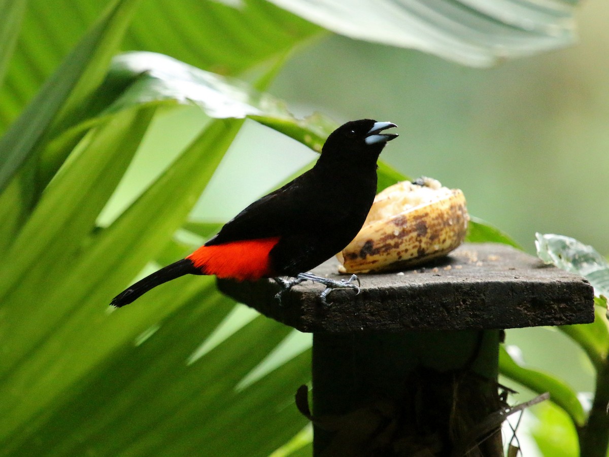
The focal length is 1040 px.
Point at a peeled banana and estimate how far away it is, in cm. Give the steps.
Location: (407, 228)
Edge pixels: (338, 267), (464, 197)
Apparent size = √((464 - 338)² + (267 - 197)²) = 144 px
Real size ≈ 7.4 cm
Distance = focal length · real size / apparent size = 1040 · 7.4 / 144 = 53.4 cm
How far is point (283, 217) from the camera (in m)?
0.500
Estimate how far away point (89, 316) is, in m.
0.578
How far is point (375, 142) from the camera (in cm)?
51.6
